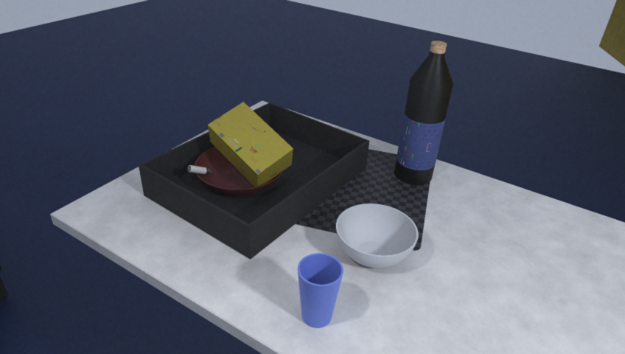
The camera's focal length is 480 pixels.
Operator: Is it the bottle at (x=424, y=118) or the spot at (x=385, y=80) that's closer to the camera?
Robot: the bottle at (x=424, y=118)
Operator: Is it the battery at (x=199, y=169) or the spot at (x=300, y=146) that's closer to the camera?
Robot: the battery at (x=199, y=169)
Operator: Is it the spot at (x=562, y=105) or the bowl at (x=376, y=234) that's closer to the camera?
Robot: the bowl at (x=376, y=234)
Operator: How far back from the lens is the box at (x=250, y=144)?
Robot: 971 millimetres
